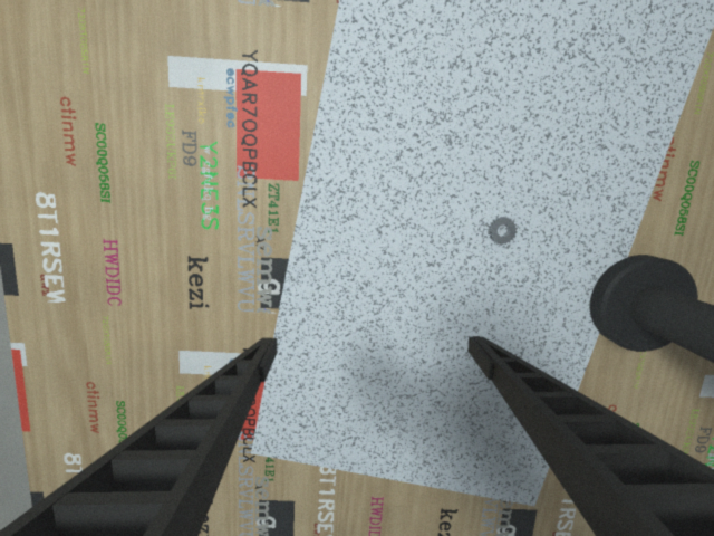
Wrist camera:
Q: What is the distance between the camera and the gear near [509, 230]?
A: 35.8 centimeters.
Q: What is the distance between the camera and point [40, 258]?
A: 36.2 centimeters.
Q: What is the distance between the camera and point [133, 44]?
A: 32.7 centimeters.
Q: What is the distance between the camera and point [163, 318]?
A: 37.6 centimeters.
